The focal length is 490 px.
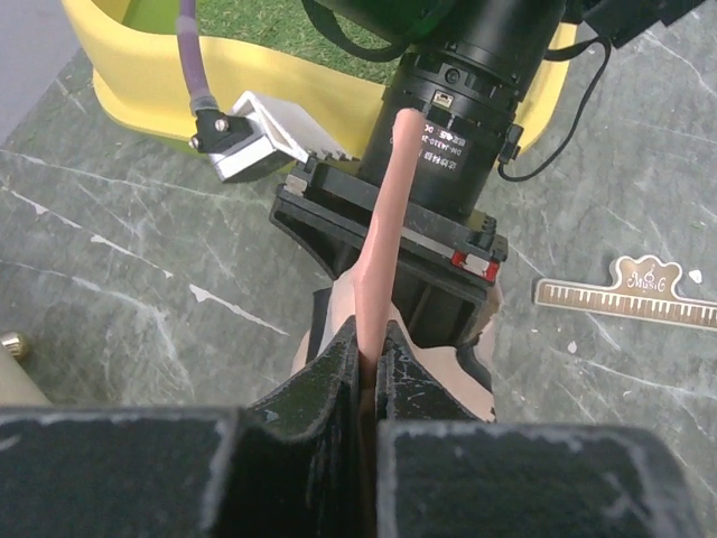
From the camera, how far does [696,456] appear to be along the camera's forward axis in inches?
11.75

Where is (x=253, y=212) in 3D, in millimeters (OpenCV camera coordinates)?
(-90, -49, 429)

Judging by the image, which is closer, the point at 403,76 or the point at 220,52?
the point at 403,76

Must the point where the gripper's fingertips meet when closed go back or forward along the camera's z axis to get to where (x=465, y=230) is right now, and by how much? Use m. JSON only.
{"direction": "forward", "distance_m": 0.041}

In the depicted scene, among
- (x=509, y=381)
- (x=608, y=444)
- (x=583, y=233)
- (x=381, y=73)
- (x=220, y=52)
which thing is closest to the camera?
(x=608, y=444)

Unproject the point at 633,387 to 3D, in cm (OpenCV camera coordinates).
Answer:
(19.2, 8.2, 32.0)

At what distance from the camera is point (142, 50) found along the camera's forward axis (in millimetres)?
316

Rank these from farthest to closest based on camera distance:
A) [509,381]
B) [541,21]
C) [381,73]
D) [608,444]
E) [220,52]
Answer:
1. [381,73]
2. [509,381]
3. [220,52]
4. [541,21]
5. [608,444]

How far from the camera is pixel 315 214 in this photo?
0.21 metres

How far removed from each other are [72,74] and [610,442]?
629mm

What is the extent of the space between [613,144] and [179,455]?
42.9 cm

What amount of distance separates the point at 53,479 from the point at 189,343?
0.39 metres

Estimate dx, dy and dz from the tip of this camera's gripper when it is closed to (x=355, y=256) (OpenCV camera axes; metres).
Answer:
(-0.007, -0.024, 0.062)

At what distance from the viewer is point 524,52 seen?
0.608 ft

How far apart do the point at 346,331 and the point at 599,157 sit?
0.34 meters

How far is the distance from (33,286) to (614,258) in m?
0.49

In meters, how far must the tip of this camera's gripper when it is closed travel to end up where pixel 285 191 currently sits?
0.08

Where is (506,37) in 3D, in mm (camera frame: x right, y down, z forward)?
(57, -88, 180)

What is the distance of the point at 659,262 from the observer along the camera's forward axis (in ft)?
1.07

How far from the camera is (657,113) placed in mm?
383

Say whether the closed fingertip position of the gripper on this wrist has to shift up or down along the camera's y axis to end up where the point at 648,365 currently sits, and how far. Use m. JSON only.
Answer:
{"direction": "down", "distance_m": 0.050}

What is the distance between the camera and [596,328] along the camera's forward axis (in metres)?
0.34

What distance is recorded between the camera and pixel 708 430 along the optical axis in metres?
0.30

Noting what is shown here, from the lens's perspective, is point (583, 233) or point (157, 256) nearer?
point (583, 233)

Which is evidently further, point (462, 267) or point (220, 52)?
point (220, 52)

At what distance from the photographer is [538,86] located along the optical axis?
31.1 cm

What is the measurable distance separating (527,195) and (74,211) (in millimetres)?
409
